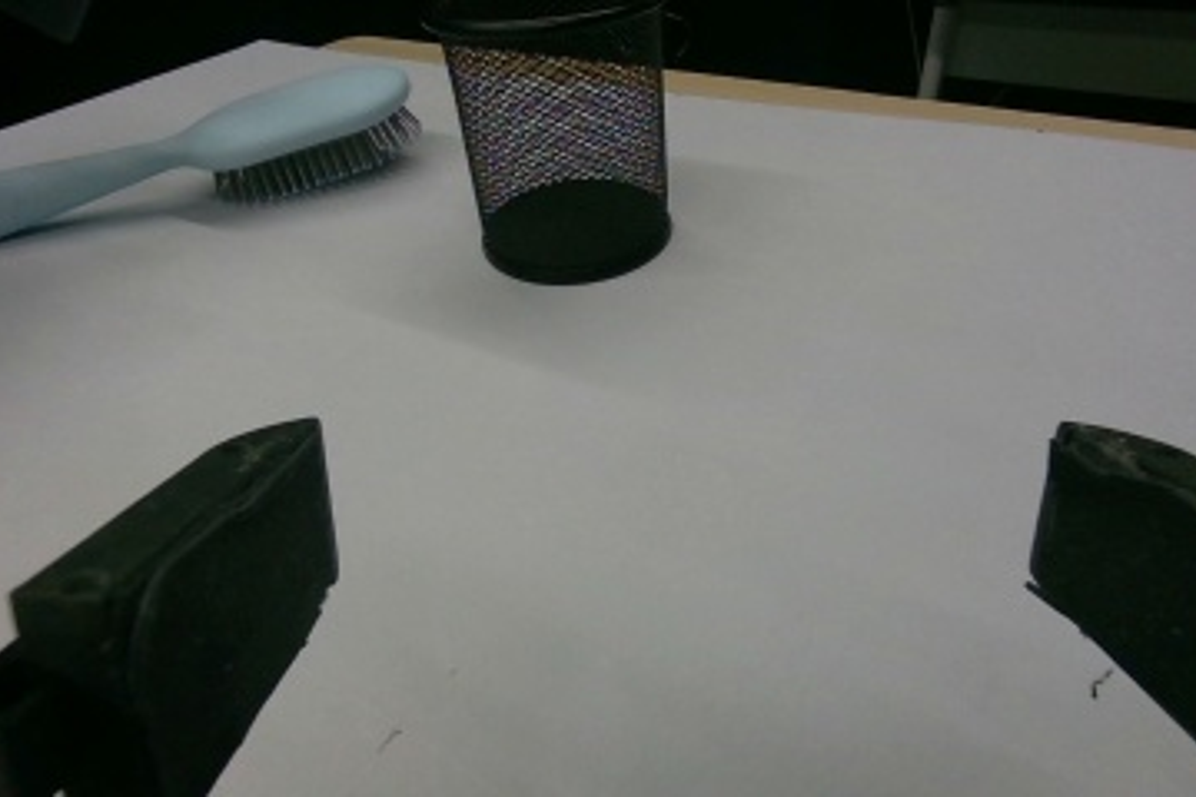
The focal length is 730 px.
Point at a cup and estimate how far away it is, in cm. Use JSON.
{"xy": [553, 58], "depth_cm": 23.3}
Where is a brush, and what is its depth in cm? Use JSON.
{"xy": [317, 131], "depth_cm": 35.3}
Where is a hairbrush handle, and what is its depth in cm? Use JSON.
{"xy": [4, 200], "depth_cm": 34.9}
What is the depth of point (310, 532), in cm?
7.8
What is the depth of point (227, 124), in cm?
35.3
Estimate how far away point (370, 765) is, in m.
0.156
